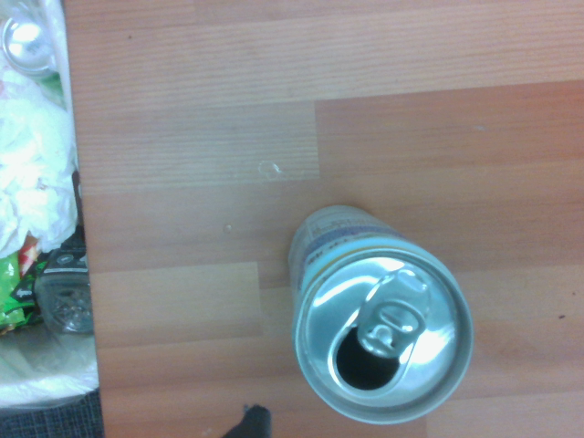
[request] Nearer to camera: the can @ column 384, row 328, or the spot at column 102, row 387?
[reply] the can @ column 384, row 328
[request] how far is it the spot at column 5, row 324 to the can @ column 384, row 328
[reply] 418 mm
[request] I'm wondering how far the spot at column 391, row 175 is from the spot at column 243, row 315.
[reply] 114 mm
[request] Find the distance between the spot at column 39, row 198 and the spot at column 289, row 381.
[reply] 291 mm
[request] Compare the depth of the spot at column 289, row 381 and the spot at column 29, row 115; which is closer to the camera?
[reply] the spot at column 289, row 381
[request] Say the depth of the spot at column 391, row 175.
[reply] 307 mm
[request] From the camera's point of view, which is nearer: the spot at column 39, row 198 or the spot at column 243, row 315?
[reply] the spot at column 243, row 315
